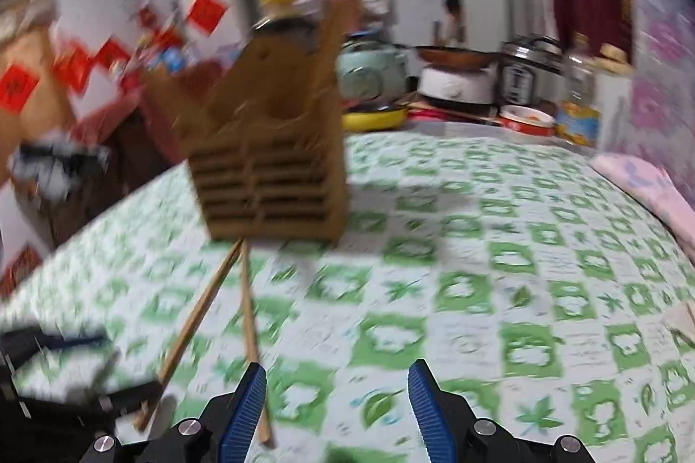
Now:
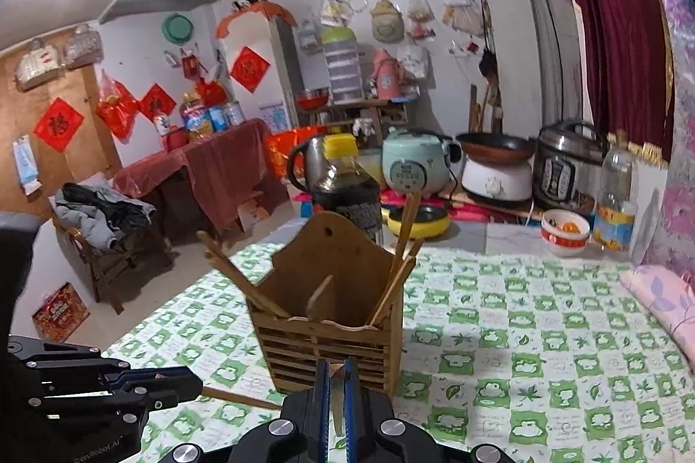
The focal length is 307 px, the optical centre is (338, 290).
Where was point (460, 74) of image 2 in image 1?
[424, 11]
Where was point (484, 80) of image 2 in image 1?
[447, 17]
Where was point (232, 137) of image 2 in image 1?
[187, 77]
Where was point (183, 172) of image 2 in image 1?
[137, 115]
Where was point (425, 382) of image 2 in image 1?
[380, 219]
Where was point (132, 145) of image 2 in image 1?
[88, 97]
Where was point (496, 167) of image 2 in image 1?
[455, 72]
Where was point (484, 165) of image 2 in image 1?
[443, 71]
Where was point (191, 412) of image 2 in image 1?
[118, 280]
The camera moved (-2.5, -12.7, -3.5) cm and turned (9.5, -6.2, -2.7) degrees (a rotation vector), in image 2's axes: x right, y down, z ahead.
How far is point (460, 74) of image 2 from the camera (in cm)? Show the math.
Match in image 1: (424, 11)
Lens distortion: too large to triangulate
Estimated depth ≈ 171.2 cm
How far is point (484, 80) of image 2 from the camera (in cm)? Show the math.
Match in image 1: (447, 17)
Lens distortion: too large to triangulate
Estimated depth ≈ 166.1 cm
